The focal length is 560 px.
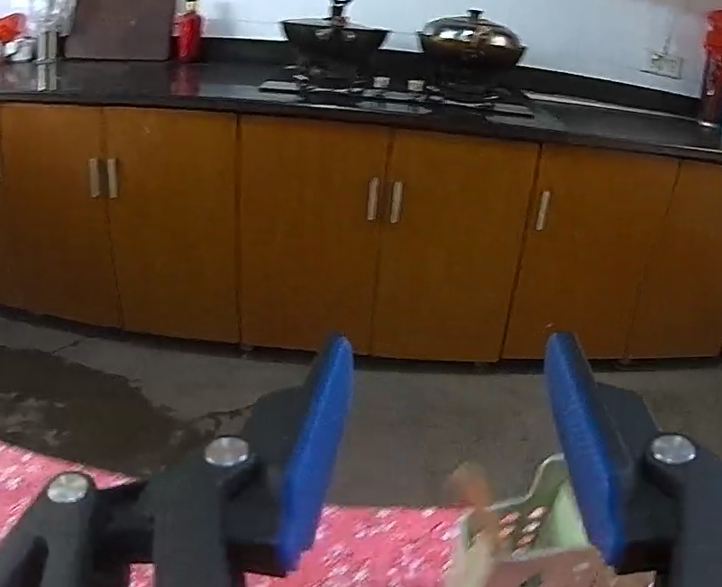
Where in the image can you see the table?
(3, 490)

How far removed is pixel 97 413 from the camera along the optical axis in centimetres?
133.1

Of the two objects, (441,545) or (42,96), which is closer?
(441,545)

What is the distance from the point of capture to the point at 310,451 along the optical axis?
0.299 feet

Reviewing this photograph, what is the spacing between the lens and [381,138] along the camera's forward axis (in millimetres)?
1280

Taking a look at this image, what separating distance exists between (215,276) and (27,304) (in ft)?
2.282

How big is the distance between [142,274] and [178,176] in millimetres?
317

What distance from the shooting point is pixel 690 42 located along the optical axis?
1604 millimetres

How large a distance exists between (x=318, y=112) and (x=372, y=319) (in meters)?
0.576

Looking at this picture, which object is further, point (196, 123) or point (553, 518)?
point (196, 123)

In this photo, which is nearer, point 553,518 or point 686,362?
point 553,518

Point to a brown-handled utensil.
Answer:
[472, 485]

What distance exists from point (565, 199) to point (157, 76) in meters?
1.196

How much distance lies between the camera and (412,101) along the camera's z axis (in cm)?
132.9

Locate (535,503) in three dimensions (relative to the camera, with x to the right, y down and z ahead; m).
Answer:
(0.098, 0.128, 0.301)

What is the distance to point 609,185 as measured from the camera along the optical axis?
1316 mm

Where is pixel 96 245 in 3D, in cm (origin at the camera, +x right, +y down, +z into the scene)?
(-74.9, -10.9, 143.5)

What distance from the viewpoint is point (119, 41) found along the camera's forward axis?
1617 mm

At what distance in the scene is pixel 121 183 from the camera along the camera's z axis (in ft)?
4.420

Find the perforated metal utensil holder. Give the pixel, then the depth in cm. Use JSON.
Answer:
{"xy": [525, 578], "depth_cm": 24.9}
